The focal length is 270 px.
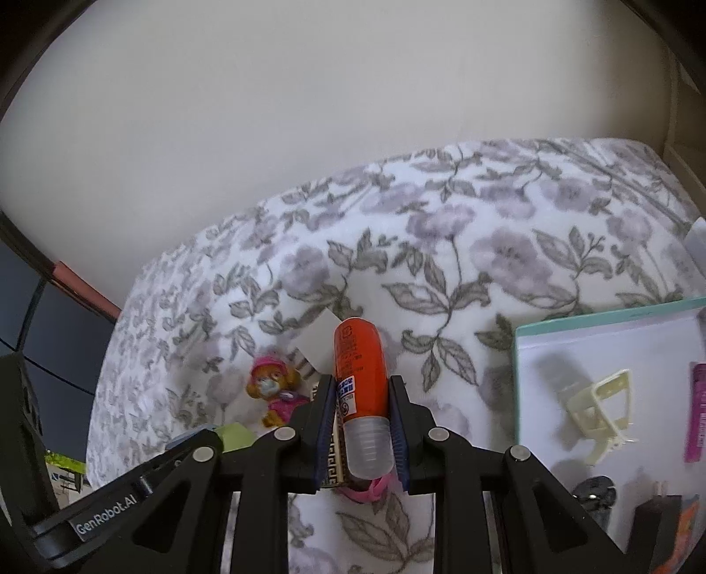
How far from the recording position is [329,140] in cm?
34.4

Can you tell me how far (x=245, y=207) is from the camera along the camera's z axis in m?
0.46

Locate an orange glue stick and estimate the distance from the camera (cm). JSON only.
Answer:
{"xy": [358, 375], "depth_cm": 11.7}

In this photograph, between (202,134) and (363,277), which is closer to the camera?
(363,277)

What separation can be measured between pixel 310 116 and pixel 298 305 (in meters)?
0.28

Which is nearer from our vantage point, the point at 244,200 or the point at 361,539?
the point at 361,539

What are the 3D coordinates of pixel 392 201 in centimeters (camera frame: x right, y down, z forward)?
(3.9, -12.6, 29.3)

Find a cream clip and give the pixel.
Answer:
(596,411)

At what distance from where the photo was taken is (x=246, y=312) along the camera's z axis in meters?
0.30

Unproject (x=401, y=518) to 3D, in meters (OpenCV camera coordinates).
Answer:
(0.030, 0.143, 0.146)

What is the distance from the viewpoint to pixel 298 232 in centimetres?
33.7

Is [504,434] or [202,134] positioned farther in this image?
[202,134]

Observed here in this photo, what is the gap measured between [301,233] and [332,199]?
0.06 metres

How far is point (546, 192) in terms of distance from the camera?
0.705ft

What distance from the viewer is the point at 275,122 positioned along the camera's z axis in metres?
0.32

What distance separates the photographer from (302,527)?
0.540 ft

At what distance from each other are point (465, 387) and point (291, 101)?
16.14 inches

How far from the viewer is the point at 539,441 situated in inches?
5.23

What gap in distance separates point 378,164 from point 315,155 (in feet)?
0.33
